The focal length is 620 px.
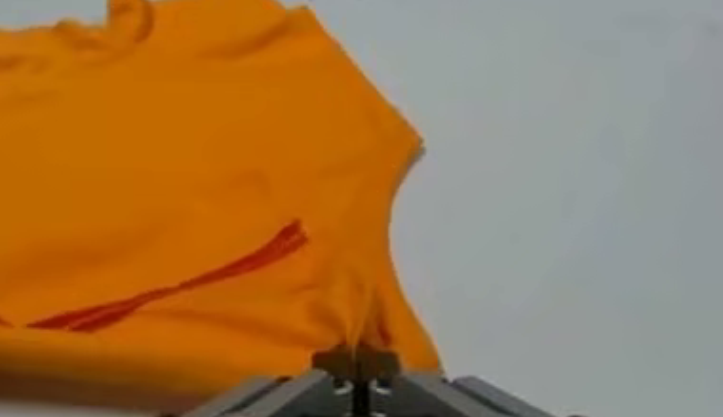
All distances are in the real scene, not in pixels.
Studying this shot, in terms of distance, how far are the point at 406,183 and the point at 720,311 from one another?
6.01 inches

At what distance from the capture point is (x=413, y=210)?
31.7 centimetres

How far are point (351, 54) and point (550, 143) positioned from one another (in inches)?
6.02

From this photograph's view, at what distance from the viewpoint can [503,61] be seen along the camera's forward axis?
0.429 m

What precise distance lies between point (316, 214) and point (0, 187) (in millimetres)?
167

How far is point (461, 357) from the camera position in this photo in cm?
25.4

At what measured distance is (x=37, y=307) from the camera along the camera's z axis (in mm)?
265

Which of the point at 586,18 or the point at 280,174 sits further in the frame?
the point at 586,18

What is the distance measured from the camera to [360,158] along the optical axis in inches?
13.28

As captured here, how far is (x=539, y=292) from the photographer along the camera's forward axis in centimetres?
27.9

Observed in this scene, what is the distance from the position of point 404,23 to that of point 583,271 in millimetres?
254

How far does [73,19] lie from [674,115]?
1.410ft

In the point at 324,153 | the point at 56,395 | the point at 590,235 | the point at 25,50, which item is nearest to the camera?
the point at 56,395

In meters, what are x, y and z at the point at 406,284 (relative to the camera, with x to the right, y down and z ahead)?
(0.019, 0.034, 0.281)

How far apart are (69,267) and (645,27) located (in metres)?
0.419

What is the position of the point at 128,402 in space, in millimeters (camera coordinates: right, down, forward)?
(-95, 79, 248)

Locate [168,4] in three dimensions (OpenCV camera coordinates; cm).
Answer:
(-14.9, -15.6, 47.0)

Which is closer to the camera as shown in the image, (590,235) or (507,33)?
(590,235)

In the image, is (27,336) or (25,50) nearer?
(27,336)

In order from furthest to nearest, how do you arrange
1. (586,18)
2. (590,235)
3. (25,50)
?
(586,18) > (25,50) > (590,235)

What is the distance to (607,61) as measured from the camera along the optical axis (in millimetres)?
429

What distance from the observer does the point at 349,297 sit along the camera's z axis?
0.265m

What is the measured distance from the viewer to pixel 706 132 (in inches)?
14.59
